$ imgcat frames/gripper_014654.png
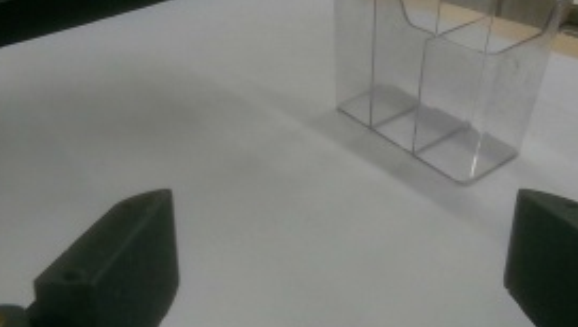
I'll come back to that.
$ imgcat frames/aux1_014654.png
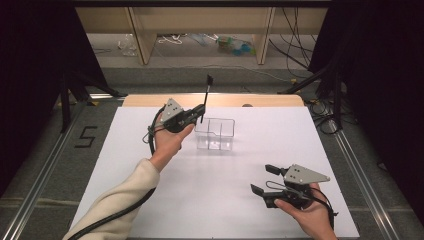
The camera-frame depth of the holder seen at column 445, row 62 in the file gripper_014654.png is 251 millimetres.
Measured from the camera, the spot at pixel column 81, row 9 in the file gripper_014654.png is 618 millimetres away.
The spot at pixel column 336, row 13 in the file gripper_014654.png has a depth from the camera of 315 millimetres.
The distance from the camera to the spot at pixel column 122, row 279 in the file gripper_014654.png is 71 millimetres.
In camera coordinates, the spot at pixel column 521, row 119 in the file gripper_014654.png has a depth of 282 millimetres.
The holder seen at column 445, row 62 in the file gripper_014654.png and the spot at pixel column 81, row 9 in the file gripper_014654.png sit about 533 millimetres from each other.
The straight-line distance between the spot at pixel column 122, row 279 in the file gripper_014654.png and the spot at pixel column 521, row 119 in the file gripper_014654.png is 274 millimetres.
